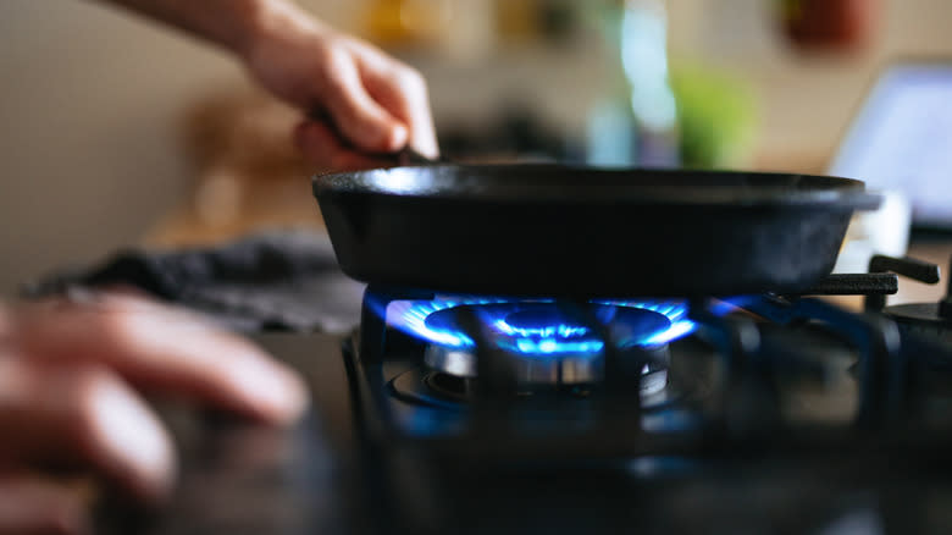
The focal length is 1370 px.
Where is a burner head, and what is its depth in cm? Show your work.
Pixel: (540, 334)
Opposite edges: (398, 326), (691, 329)
Span in pixels = √((691 - 398)² + (329 - 326)²) = 293 px
Real span ≈ 13.2 cm
Depth = focal length · real span / span in pixels = 1370 · 13.2 / 293 = 61.7 cm
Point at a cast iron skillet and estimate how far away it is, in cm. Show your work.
Pixel: (587, 227)
Opposite edges: (328, 227), (870, 208)
Span in pixels = √((870 - 328)² + (227 - 208)²) = 542 px
Real span ≈ 22.6 cm
Depth = focal length · real span / span in pixels = 1370 · 22.6 / 542 = 57.1 cm
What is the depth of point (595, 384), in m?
0.601
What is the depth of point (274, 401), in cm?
52.8
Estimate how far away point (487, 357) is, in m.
0.558
